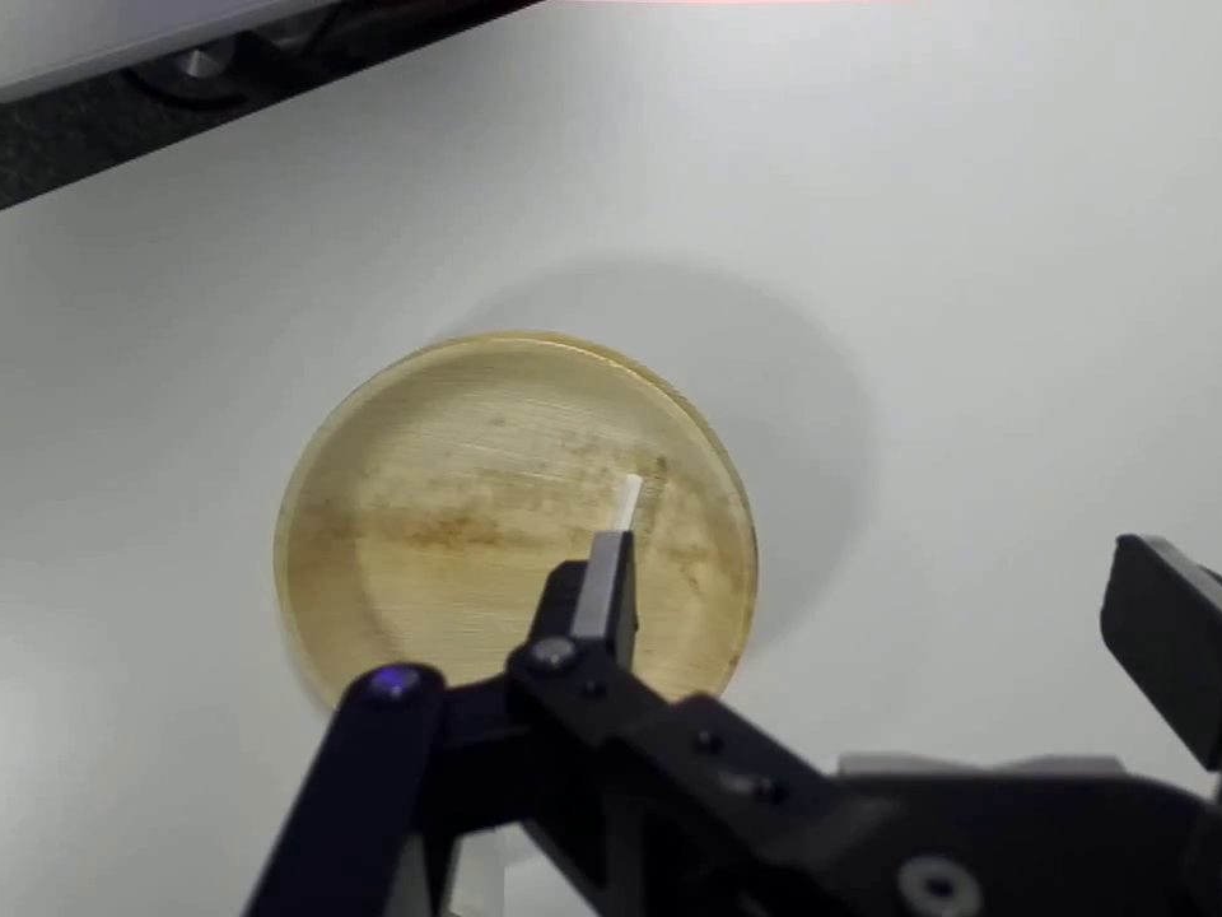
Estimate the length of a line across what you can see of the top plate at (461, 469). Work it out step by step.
Actual span ≈ 23.8 cm
Edge pixels: (279, 521), (749, 512)
Span in pixels = √((749 - 279)² + (521 - 512)²) = 470 px
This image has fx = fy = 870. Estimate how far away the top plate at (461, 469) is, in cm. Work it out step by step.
Depth = focal length × actual span / span in pixels = 870 × 23.8 / 470 = 44.1 cm
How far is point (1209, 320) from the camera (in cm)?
50.3
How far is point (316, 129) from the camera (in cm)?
44.2
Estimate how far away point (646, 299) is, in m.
0.47
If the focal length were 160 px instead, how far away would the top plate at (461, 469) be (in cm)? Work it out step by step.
Depth = focal length × actual span / span in pixels = 160 × 23.8 / 470 = 8.1 cm
